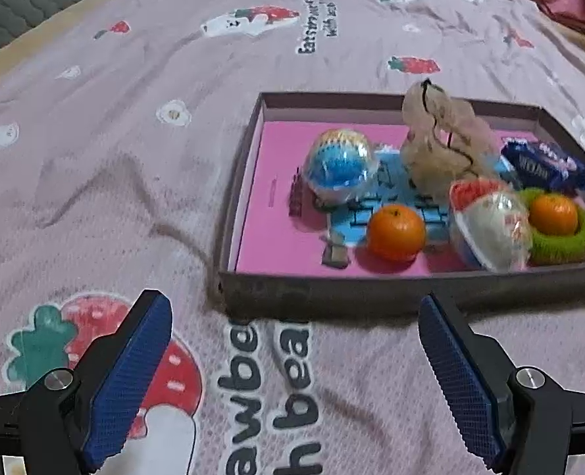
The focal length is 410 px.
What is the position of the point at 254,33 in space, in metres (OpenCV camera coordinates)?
(-0.056, -0.291, 0.531)

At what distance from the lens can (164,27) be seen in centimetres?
54.5

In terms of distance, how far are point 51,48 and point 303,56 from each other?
16.09 inches

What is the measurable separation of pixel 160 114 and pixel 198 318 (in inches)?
9.05

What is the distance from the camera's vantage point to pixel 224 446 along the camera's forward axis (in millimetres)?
178

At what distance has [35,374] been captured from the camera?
19.1 centimetres

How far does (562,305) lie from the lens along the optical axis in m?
0.225

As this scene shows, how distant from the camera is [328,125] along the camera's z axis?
37.6 cm

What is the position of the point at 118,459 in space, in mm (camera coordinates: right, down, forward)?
(-85, 112, 166)

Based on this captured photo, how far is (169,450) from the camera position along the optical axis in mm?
173

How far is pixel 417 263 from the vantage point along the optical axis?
252 mm

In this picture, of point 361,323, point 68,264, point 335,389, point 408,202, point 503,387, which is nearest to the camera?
point 503,387

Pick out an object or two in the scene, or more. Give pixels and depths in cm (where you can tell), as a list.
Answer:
- green ring (566, 245)
- tray (437, 287)
- clear toy egg (493, 233)
- bedspread (43, 199): 29.0 cm
- tangerine (395, 233): 24.0 cm

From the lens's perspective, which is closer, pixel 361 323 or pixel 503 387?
pixel 503 387

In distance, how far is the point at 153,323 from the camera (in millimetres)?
106

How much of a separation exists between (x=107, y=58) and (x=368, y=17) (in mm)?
423

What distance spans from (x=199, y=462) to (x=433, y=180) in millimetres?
238

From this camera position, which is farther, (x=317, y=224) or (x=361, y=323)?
(x=317, y=224)
